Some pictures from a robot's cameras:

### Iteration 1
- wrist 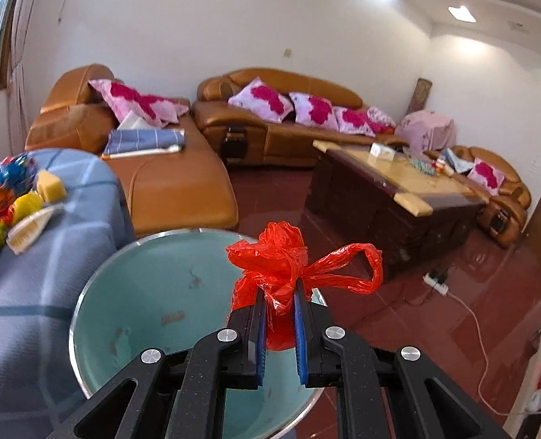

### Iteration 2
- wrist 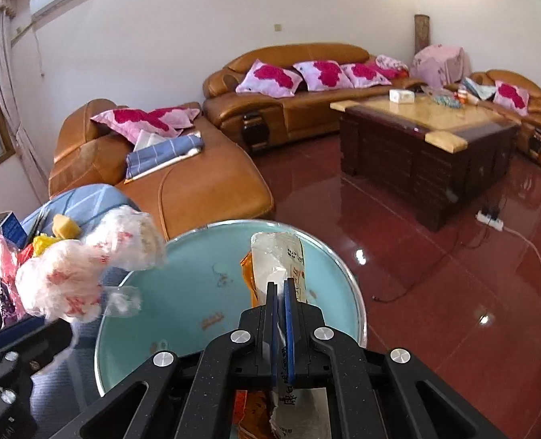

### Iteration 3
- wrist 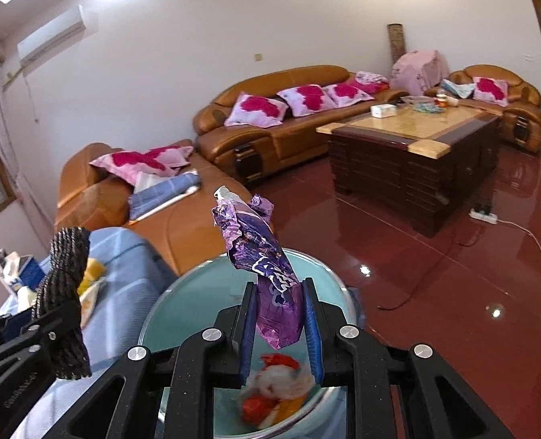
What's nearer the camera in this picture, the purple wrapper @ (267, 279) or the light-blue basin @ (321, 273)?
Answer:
purple wrapper
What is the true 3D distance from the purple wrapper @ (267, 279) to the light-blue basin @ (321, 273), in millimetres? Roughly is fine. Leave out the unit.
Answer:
141
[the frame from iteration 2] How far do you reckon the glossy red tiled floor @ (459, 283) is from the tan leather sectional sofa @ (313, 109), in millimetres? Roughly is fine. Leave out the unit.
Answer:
1584
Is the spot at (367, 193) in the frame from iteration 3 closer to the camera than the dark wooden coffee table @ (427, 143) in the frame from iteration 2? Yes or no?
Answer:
No.
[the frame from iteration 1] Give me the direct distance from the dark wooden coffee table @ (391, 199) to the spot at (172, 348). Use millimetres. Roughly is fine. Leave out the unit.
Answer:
1005
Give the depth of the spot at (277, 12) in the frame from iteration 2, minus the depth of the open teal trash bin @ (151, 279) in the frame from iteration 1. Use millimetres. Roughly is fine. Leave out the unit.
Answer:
1794
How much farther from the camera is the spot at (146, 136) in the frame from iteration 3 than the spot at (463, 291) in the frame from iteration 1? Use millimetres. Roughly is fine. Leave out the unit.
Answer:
1136
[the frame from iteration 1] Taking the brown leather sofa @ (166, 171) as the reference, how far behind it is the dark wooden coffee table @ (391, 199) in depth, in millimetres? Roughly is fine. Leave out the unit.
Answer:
136
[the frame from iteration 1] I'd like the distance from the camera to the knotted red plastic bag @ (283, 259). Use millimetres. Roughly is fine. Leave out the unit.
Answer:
116
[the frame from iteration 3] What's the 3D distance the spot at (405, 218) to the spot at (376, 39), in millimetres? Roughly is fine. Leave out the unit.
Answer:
3601
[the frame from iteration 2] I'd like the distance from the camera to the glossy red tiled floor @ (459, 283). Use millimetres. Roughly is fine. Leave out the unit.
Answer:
739
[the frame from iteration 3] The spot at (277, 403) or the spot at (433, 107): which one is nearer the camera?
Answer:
spot at (277, 403)
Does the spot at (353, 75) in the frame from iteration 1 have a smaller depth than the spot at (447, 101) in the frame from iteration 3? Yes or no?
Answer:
No.
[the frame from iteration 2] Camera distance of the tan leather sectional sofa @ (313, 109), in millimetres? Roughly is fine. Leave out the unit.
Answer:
1787
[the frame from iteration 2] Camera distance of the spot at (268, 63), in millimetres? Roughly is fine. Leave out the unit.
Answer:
2034
